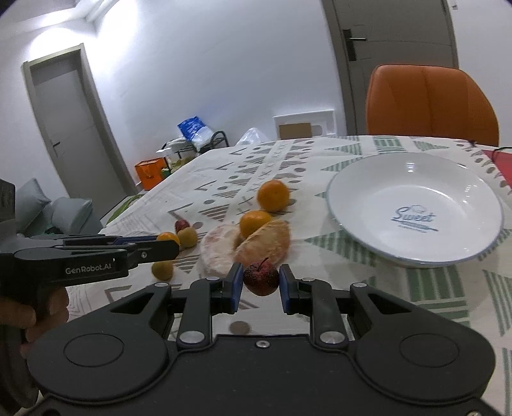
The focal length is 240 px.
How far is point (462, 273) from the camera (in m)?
0.156
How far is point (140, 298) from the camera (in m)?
0.076
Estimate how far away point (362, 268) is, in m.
0.201
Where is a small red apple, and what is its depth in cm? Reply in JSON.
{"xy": [261, 277], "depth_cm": 12.4}
